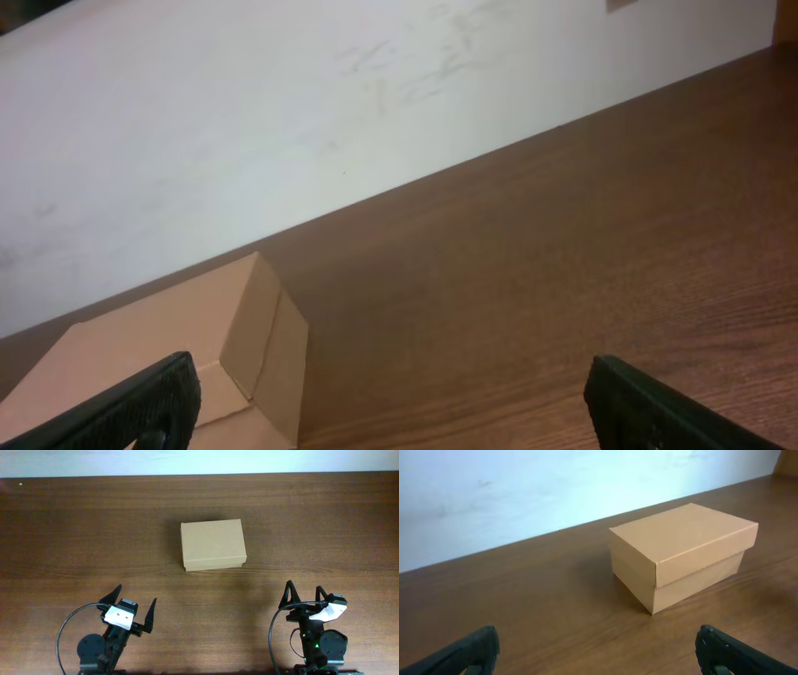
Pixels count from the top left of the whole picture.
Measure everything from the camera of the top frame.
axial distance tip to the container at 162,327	17.5cm
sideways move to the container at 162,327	left by 18.0cm
